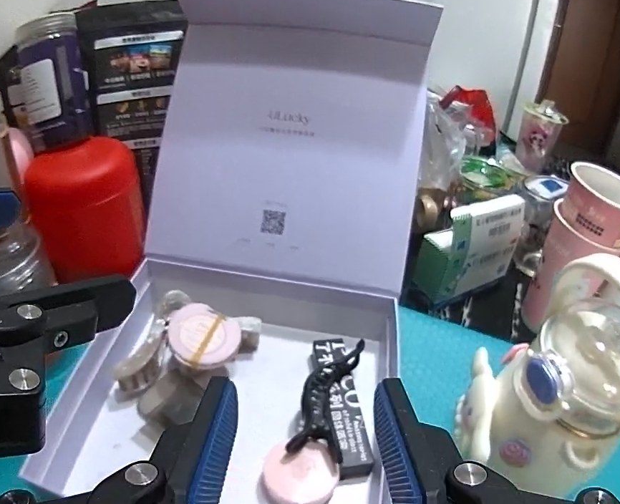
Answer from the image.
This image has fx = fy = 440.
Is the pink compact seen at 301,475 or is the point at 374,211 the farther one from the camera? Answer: the point at 374,211
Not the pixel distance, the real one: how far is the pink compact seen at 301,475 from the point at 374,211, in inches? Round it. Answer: 8 in
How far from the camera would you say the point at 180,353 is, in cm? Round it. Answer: 30 cm
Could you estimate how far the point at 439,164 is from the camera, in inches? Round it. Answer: 19 in
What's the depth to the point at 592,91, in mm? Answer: 3011 mm
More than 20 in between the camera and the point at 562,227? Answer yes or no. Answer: no
